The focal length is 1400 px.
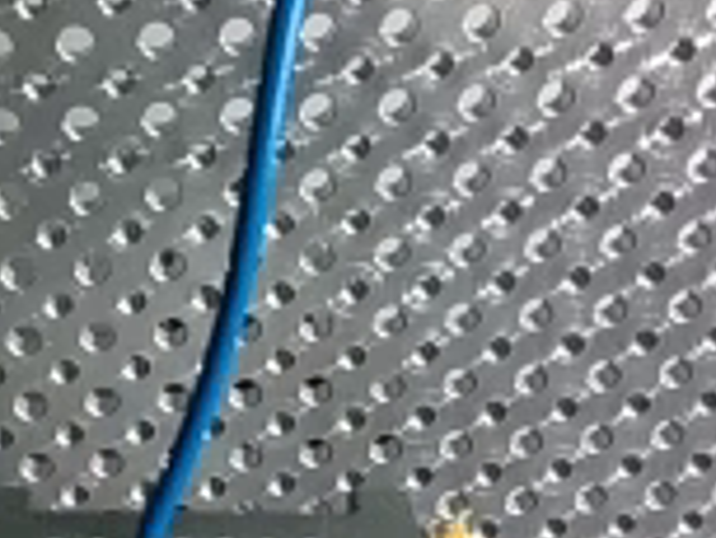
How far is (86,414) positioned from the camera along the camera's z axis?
1.266 ft

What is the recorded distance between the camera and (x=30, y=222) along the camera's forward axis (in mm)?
362

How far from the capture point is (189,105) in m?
0.357

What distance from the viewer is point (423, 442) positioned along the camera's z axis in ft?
1.331

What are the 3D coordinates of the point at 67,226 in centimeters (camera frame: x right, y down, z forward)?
(-7.6, -1.1, 36.4)

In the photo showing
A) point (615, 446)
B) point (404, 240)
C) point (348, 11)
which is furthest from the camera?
point (615, 446)

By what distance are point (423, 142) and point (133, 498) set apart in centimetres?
13.1

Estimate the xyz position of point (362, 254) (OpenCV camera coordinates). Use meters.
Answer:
(0.001, -0.004, 0.380)

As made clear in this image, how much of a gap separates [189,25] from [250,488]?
0.443ft

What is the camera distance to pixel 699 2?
368 millimetres

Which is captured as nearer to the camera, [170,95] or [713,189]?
[170,95]

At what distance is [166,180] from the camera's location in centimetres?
36.4

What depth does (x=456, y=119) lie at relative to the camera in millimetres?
370

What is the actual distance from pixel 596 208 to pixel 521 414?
0.063 m

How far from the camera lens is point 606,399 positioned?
1.341 ft

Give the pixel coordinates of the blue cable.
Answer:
(250,217)

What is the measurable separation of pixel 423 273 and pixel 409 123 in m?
0.042

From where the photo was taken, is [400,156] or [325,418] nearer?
[400,156]
